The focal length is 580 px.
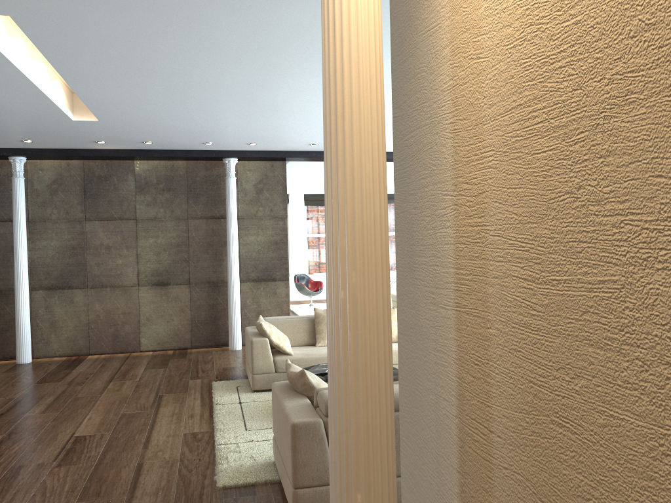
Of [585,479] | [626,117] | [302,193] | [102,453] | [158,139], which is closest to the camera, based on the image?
[626,117]

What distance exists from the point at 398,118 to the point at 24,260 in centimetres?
771

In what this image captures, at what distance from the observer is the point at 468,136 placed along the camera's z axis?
4.82 feet

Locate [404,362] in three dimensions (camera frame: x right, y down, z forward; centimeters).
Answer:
(24, 38, 200)

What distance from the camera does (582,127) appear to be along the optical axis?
3.38 feet

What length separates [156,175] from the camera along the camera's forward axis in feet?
28.9

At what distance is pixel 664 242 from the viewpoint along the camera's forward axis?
0.85m

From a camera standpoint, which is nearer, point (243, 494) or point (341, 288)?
point (341, 288)

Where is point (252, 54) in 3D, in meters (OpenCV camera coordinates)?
(-0.62, -1.47, 4.34)

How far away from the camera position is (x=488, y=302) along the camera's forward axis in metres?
1.39

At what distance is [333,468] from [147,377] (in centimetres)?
609

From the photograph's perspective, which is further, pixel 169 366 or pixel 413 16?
pixel 169 366

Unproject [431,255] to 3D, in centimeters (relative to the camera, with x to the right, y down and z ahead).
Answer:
(29, 1, 174)

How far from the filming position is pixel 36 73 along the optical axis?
501cm

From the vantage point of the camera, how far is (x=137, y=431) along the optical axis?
16.4ft

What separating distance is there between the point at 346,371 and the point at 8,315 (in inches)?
331

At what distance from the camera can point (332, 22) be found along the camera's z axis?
4.80 feet

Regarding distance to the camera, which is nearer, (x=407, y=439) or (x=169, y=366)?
(x=407, y=439)

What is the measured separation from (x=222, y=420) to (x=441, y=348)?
3941mm

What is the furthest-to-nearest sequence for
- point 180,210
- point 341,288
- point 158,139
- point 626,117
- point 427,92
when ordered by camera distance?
point 180,210, point 158,139, point 427,92, point 341,288, point 626,117

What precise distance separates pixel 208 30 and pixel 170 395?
154 inches

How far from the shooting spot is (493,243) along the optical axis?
4.45 feet

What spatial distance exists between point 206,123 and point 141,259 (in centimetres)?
298
